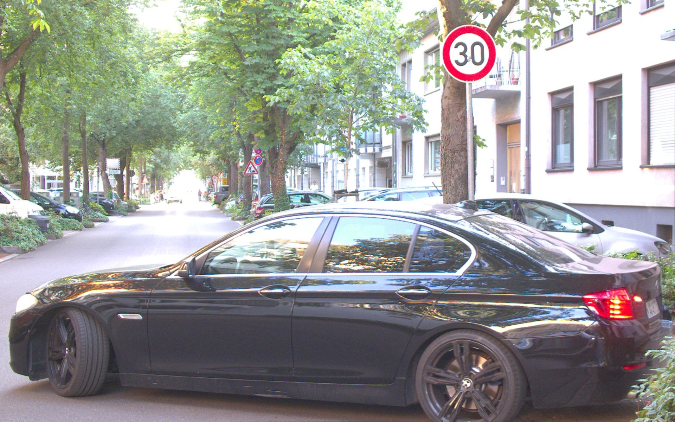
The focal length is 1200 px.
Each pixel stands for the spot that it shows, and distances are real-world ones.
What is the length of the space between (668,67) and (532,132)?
355 inches

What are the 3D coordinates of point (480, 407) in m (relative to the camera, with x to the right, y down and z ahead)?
(0.90, 1.24, 7.46)

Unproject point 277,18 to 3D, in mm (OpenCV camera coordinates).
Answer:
(-1822, -5896, 37887)

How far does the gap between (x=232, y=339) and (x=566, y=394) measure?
228 centimetres

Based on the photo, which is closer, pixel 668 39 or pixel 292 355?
pixel 292 355

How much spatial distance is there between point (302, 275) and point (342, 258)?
1.87 metres

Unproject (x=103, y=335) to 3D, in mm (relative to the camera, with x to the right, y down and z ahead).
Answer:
(-1645, 909, 8542)

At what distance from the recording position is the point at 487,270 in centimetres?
755

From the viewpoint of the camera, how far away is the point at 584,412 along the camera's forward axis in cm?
715

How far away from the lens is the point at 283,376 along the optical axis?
797 centimetres

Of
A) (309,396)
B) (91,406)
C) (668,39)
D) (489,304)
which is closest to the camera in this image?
(489,304)

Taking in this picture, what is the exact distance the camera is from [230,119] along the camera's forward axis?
6454 centimetres

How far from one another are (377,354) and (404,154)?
1770 inches

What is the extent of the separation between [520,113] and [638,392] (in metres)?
27.2

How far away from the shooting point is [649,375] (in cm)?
741

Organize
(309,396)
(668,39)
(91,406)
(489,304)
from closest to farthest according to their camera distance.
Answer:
(489,304) < (309,396) < (91,406) < (668,39)

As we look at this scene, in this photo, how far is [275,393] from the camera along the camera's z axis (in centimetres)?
799

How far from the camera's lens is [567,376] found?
7231 millimetres

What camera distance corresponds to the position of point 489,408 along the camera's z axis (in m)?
7.42

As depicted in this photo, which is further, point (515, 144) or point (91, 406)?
point (515, 144)

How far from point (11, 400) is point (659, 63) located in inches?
681

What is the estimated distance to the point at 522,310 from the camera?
24.5 ft

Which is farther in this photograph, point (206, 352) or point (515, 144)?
point (515, 144)
